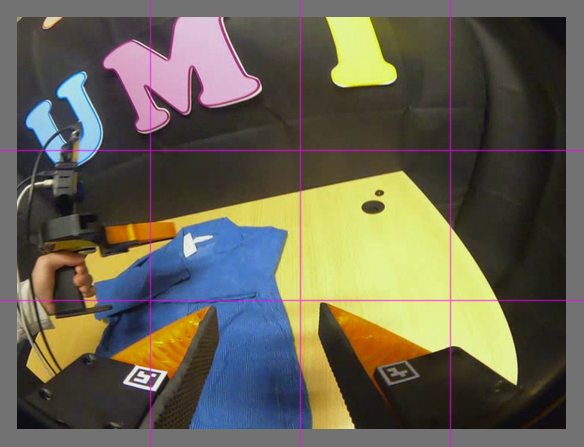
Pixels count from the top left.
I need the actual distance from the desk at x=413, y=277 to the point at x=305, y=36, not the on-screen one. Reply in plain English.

The Euclidean distance from the desk at x=413, y=277 to the point at x=305, y=36 measures 58.9 centimeters.

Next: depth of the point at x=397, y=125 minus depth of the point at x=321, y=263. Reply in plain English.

The distance from the camera to the point at x=397, y=125 exceeds that to the point at x=321, y=263 by 9.0 centimeters.

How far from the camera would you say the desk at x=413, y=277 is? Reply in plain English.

The depth of the desk at x=413, y=277 is 37.0 centimeters.

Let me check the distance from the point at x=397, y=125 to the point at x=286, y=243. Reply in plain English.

The vector from the point at x=397, y=125 to the point at x=286, y=243 has a length of 45.2 centimeters.

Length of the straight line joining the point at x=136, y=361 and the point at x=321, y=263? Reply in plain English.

The real-world distance between the point at x=136, y=361 and the point at x=321, y=263 is approximately 40.5 centimeters.

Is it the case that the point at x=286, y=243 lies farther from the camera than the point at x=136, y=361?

Yes

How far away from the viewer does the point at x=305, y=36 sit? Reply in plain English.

Relative to the camera, the point at x=305, y=36 sits at a depth of 37.6 centimeters.

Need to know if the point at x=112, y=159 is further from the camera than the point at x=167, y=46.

Yes

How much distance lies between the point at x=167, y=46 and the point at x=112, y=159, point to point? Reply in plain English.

In the real scene, the point at x=167, y=46 and the point at x=112, y=159 are separated by 42.3 centimeters, point to point.

